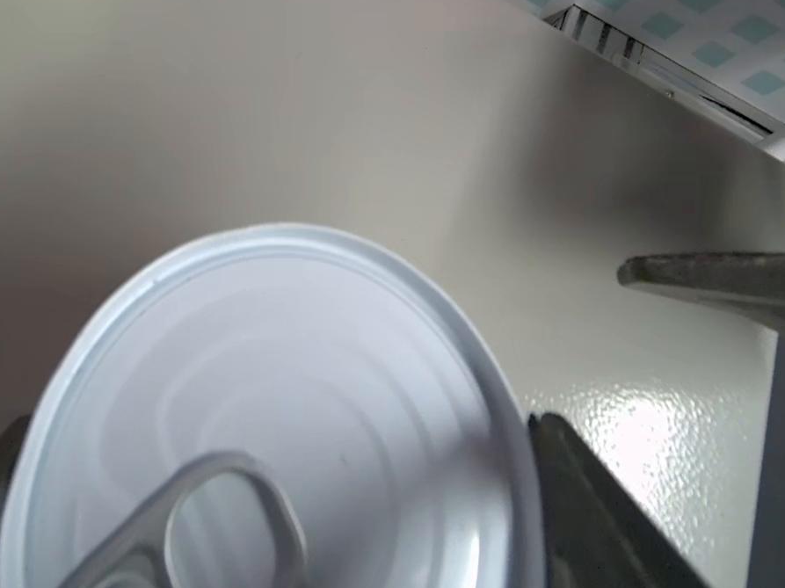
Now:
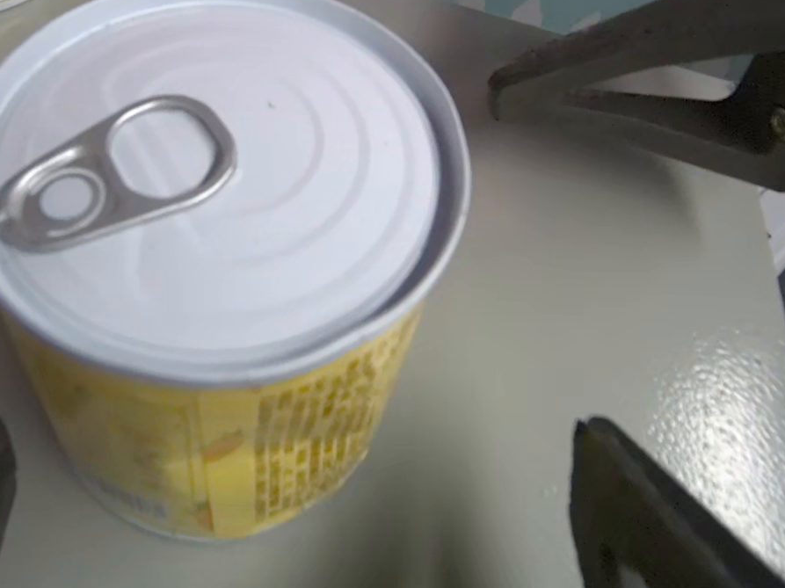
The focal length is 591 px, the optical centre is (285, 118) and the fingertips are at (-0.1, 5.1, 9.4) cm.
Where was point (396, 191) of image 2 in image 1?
out of view
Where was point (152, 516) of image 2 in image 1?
out of view
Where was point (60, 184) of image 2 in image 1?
out of view
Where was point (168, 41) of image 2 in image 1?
[229, 330]
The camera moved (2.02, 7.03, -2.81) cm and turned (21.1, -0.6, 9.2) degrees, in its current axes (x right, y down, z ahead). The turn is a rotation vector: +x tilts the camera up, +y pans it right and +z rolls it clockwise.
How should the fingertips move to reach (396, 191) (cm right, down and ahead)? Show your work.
Match in image 1: out of view, so can't triangulate
Depth by eye ≈ 8.7 cm
Right of the camera = (x − centre x) × depth / focal length = (396 − 285) × 8.7 / 591 = 1.6 cm
Down from the camera = (y − centre y) × depth / focal length = (191 − 118) × 8.7 / 591 = 1.1 cm
From the fingertips = (right, down, depth) − fingertips = (1.6, 1.1, 8.7) − (-0.1, 5.1, 9.4) = (1.7, -4.0, -0.7) cm
Would closing now pinch that exact spot? no
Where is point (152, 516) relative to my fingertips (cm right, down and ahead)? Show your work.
Match in image 1: out of view, so can't triangulate
Depth by eye ≈ 9.8 cm
Right of the camera ≈ -2.2 cm
Down from the camera ≈ 6.2 cm
From the fingertips = (right, down, depth) − fingertips = (-2.2, 6.2, 9.8) − (-0.1, 5.1, 9.4) = (-2.1, 1.1, 0.4) cm
Would closing now pinch that exact spot? maybe
